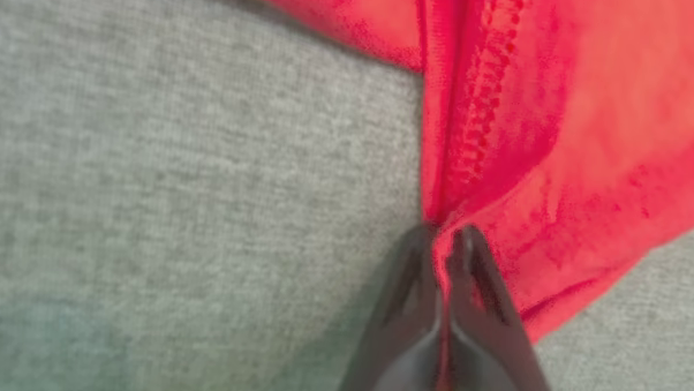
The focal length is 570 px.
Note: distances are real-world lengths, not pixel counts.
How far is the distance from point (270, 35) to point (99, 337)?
5.0cm

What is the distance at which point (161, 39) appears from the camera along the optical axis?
0.08 m

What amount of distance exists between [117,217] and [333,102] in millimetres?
35

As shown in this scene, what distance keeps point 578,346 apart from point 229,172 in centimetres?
8.6

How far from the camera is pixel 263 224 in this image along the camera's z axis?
0.297 feet

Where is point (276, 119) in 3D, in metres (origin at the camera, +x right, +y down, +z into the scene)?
(-0.010, -0.011, 0.088)

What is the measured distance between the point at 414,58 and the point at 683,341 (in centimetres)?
10.4

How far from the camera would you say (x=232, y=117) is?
86 millimetres

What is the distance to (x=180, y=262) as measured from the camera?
8.6 cm

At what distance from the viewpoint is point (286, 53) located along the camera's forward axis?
0.09 meters

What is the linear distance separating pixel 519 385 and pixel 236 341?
0.04 metres

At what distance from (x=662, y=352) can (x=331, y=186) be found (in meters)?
0.10

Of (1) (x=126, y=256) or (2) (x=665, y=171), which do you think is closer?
(1) (x=126, y=256)

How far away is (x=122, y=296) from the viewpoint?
0.08 m

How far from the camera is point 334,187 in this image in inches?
3.68

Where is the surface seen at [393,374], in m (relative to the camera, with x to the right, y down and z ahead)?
(0.006, 0.023, 0.073)

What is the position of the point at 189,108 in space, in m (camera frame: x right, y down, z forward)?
(-0.022, -0.012, 0.083)

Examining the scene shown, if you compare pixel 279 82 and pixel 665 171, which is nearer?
pixel 279 82

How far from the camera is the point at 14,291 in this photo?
7.9cm

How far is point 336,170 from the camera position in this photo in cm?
9.3
